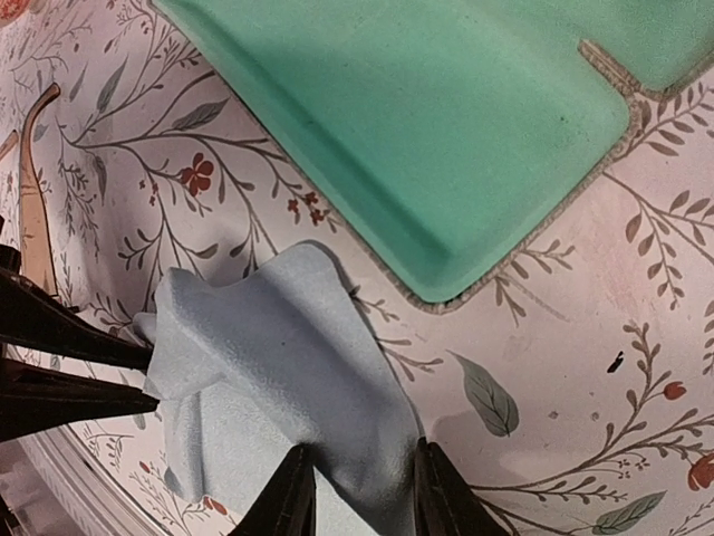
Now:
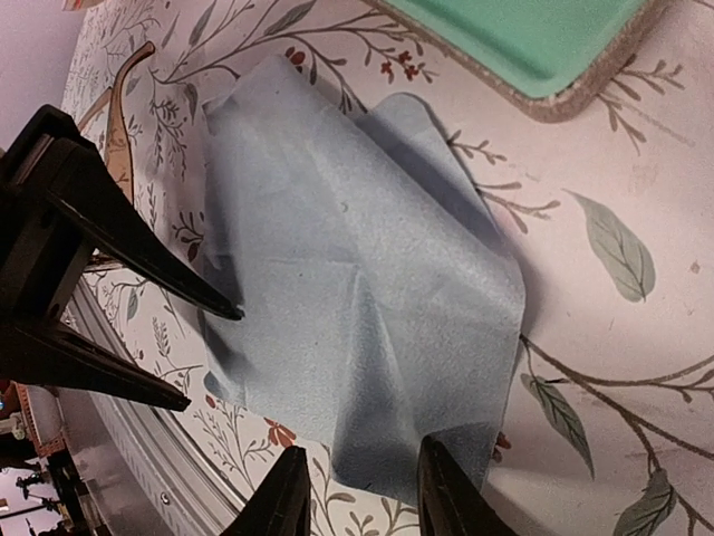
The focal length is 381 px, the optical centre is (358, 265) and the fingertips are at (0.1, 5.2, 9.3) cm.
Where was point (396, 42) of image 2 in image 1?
[303, 180]
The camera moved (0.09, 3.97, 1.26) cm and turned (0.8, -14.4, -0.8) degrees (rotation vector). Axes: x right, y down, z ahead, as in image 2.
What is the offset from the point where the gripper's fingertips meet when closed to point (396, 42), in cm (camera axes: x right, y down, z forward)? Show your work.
In image 1: (303, 180)
Lens distortion: too large to triangulate
Estimated depth ≈ 9.4 cm
Right of the camera ≈ 1.1 cm
Down from the camera ≈ -6.3 cm
Offset = (right, down, depth) - fingertips = (1.1, -6.3, 9.4) - (0.1, 5.2, 9.3) = (1.0, -11.5, 0.1) cm
Between the fingers? no
